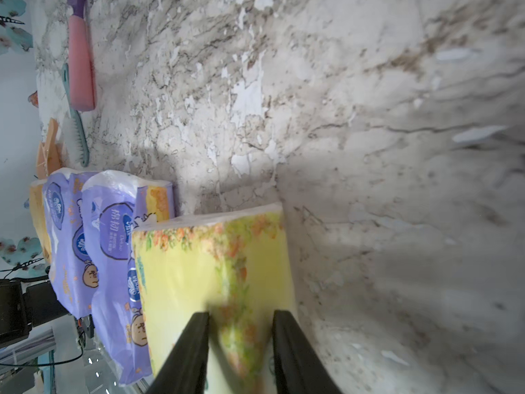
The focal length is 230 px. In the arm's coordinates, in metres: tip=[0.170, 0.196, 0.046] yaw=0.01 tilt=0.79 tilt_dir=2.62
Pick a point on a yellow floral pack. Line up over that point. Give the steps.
Yellow floral pack: at (189, 277)
Spot straight below the gripper: (236, 327)
Offset right in the picture ≈ -0.017 m
Offset up in the picture ≈ 0.019 m
Picture right, in the arm's axes = (cos(yaw), sin(yaw)) = (cos(0.01), sin(0.01)) = (1.000, 0.010)
Picture up, in the arm's axes = (-sin(yaw), cos(yaw)) = (-0.010, 1.000)
Move = offset right × picture right + offset up × picture up = -0.017 × (1.000, 0.010) + 0.019 × (-0.010, 1.000) = (-0.017, 0.019) m
Target = tip + move = (0.170, 0.196) + (-0.017, 0.019) = (0.153, 0.215) m
Distance to move = √((-0.017)² + 0.019²) = 0.025 m
Lined up to begin with (within 0.02 m)? 0.025 ≥ 0.02, so no
